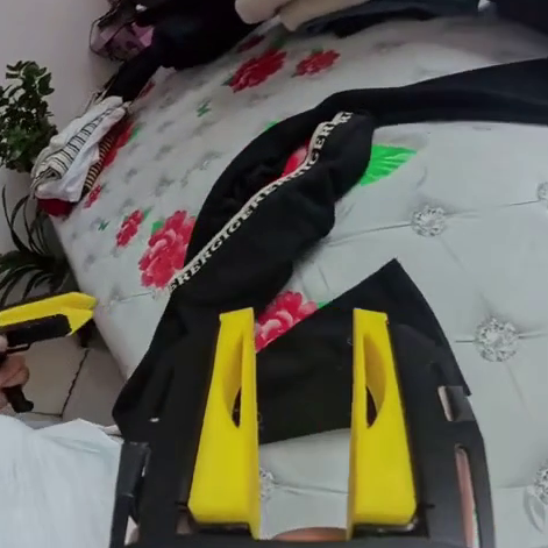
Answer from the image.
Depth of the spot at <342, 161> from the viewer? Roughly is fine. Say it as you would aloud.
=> fifteen inches
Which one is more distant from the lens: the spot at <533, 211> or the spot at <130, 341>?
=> the spot at <130, 341>
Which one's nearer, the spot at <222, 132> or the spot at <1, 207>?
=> the spot at <222, 132>
